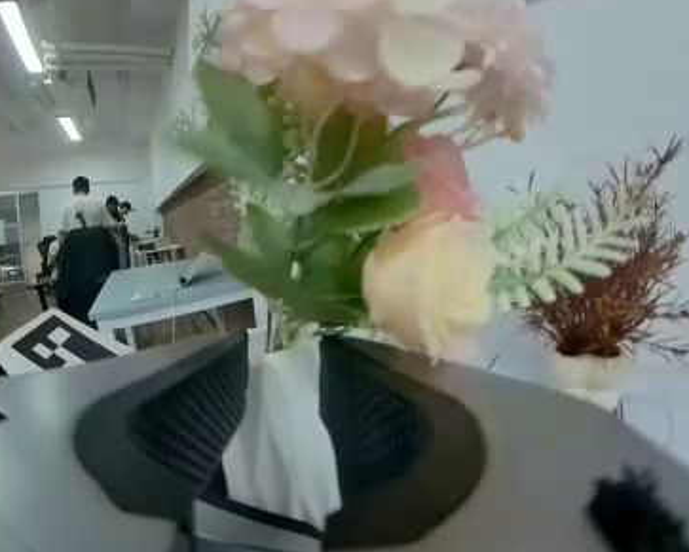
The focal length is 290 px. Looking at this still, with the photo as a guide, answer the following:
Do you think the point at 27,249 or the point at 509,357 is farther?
the point at 27,249

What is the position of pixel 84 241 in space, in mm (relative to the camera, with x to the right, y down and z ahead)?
(-2009, -136, 1688)

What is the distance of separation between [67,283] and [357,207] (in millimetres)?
2548

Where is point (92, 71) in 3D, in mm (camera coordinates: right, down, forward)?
(-2825, -2144, 1845)

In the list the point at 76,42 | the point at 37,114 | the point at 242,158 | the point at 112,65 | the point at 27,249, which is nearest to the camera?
the point at 242,158

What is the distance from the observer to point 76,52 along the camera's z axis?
1.337 m

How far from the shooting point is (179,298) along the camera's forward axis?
1079 mm

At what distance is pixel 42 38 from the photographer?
1078 millimetres

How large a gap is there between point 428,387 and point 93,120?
558.3 cm

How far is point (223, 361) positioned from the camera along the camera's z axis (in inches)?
3.76

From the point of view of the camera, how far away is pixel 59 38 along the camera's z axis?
1249 mm

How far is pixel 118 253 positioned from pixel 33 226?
3.865 metres

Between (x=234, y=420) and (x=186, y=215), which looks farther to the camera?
(x=186, y=215)

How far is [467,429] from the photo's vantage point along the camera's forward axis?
0.204ft

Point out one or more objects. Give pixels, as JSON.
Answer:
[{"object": "vase", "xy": [285, 448]}, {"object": "bouquet", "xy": [357, 84]}]

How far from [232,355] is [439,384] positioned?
6.9 cm

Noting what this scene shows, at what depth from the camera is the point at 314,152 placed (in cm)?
9.3

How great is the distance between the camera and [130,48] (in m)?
1.638
